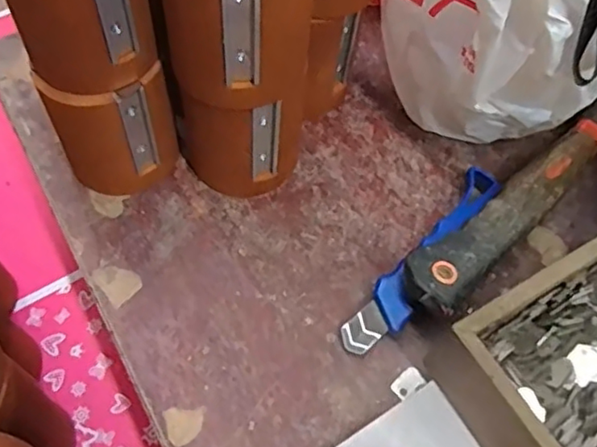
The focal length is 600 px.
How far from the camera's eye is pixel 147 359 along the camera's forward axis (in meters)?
0.364

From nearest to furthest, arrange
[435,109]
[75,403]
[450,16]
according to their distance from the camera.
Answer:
[450,16], [435,109], [75,403]

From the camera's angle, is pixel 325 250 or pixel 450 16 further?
pixel 325 250

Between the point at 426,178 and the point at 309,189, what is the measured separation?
0.280 feet

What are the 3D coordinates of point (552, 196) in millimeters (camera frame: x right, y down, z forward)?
(162, -18, 398)

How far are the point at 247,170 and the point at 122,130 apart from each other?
0.084 metres

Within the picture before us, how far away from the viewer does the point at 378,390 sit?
36.7cm

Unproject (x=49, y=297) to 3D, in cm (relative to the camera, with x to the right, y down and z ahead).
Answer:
(-25.9, 7.6, 62.1)

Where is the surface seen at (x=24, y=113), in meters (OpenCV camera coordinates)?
(-0.210, -0.084, 0.440)

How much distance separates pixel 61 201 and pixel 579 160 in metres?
0.357

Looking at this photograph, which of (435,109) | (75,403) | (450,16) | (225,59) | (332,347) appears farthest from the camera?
(75,403)

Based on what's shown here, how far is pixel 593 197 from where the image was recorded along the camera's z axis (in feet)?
1.440

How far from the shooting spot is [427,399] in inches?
13.94

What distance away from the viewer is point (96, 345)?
0.597 meters

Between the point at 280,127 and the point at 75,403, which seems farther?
the point at 75,403

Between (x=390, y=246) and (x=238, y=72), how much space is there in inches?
6.56

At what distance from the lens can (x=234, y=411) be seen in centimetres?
35.5

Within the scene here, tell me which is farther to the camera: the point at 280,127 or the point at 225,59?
the point at 280,127

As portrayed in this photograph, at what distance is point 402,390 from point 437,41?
209 millimetres

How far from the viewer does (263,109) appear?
348 millimetres

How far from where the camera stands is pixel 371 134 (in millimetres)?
454

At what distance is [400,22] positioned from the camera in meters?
0.381

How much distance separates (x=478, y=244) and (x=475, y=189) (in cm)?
6.6
